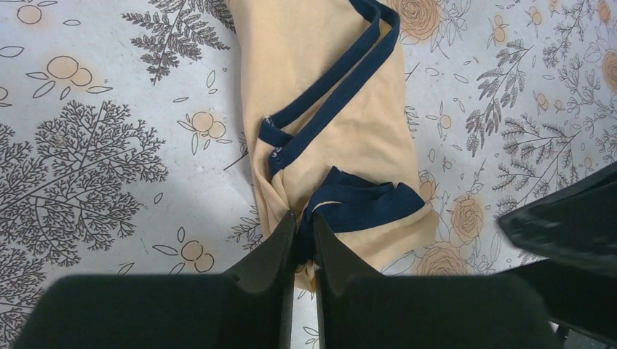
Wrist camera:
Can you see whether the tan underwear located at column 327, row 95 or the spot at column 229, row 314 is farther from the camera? the tan underwear located at column 327, row 95
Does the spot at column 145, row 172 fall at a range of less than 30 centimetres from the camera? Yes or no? yes
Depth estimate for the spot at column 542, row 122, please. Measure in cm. about 23.6 centimetres
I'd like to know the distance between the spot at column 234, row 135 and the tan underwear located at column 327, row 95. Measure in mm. about 50 millimetres
